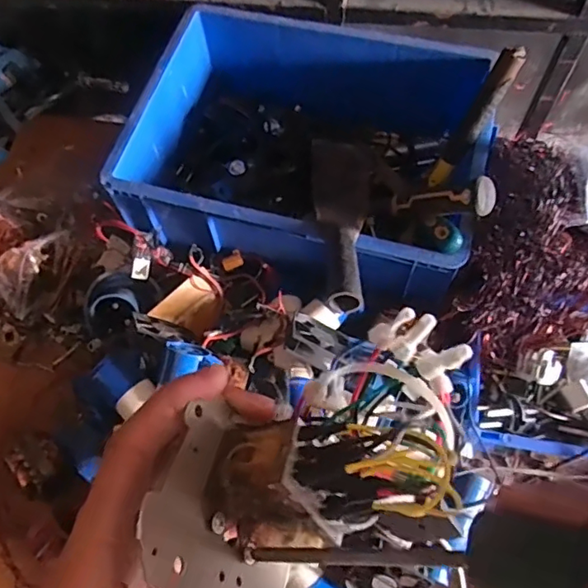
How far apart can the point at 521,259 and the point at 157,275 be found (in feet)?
1.622

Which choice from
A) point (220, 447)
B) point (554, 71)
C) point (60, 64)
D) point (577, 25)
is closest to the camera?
point (220, 447)

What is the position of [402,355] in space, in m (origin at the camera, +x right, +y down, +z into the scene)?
(0.041, 0.023, 0.206)

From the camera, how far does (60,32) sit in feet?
5.253

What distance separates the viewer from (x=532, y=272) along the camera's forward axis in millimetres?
645

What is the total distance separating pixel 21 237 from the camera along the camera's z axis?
0.849 meters

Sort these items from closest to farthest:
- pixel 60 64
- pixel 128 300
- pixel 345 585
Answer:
pixel 345 585
pixel 128 300
pixel 60 64

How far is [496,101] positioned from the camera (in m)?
0.676

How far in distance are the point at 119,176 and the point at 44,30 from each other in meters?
1.163

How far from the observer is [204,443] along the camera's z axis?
20.3 centimetres

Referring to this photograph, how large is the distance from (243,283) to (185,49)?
14.65 inches

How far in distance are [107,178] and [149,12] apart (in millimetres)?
1150

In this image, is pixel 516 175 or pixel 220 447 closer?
pixel 220 447

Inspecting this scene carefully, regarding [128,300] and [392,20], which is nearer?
[128,300]

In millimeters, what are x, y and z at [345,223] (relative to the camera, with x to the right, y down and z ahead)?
(63, -86, 672)

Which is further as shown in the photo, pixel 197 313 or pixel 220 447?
pixel 197 313

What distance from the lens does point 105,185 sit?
71.0cm

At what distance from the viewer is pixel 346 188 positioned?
714mm

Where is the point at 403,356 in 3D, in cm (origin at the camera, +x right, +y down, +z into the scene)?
(4.1, 2.3, 20.6)

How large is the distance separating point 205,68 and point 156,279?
0.382 meters

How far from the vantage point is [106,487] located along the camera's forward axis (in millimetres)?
186

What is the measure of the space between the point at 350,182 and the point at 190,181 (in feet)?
1.031

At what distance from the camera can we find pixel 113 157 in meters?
0.729
